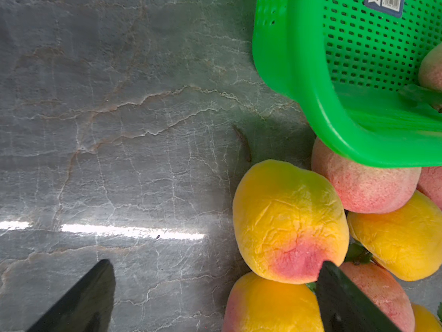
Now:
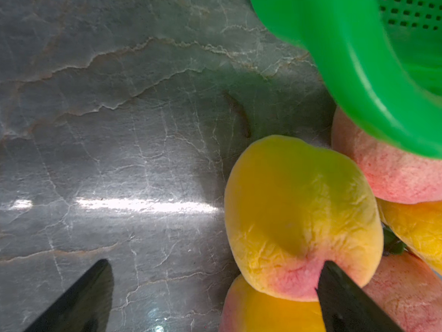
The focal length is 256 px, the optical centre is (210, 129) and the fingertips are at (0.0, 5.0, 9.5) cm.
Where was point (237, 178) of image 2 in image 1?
[243, 189]
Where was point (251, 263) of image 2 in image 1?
[256, 249]
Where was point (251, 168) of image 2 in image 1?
[254, 180]
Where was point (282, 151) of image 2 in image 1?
[276, 169]
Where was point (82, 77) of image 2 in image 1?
[137, 111]
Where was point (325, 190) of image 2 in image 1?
[308, 195]
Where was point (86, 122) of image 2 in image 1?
[135, 143]
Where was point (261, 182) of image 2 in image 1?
[262, 190]
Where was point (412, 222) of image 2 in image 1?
[374, 232]
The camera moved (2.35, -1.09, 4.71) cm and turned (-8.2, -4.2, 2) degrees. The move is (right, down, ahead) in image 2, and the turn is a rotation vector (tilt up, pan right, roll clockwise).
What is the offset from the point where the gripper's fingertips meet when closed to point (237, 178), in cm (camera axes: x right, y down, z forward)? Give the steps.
Same point in image 1: (243, 189)
Lens distortion: small
Corrected for the turn = (243, 189) rotated by (8.2, 4.2, -2) degrees = (263, 150)
Disparity in y = 150 - 178 = -28 px
Pixels from centre = 150 - 129 = 21 px
Depth = (focal length * move down - pixels from centre * move ahead) / disparity = (256 * (-1.09) - 21 * 4.71) / (-28) = (-279.04 - 98.91) / (-28) = -377.95 / (-28) = 13.5 cm
Right of the camera: about 1.4 cm
Down from the camera: about 2.4 cm
Offset = (right, down, depth) - fingertips = (1.4, 2.4, 13.5) - (0.0, 5.0, 9.5) = (1.4, -2.6, 4.0) cm
If I closed now, would that point be between the fingertips? no
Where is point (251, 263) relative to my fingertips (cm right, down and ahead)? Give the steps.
Same point in image 1: (256, 249)
Lens distortion: small
Corrected for the turn = (256, 249) rotated by (8.2, 4.2, -2) degrees = (276, 206)
Disparity in y = 206 - 263 = -57 px
Pixels from centre = 206 - 129 = 77 px
Depth = (focal length * move down - pixels from centre * move ahead) / disparity = (256 * (-1.09) - 77 * 4.71) / (-57) = (-279.04 - 362.67) / (-57) = -641.71 / (-57) = 11.3 cm
Right of the camera: about 1.8 cm
Down from the camera: about 5.6 cm
Offset = (right, down, depth) - fingertips = (1.8, 5.6, 11.3) - (0.0, 5.0, 9.5) = (1.8, 0.6, 1.8) cm
If I closed now, would that point be between the fingertips? maybe
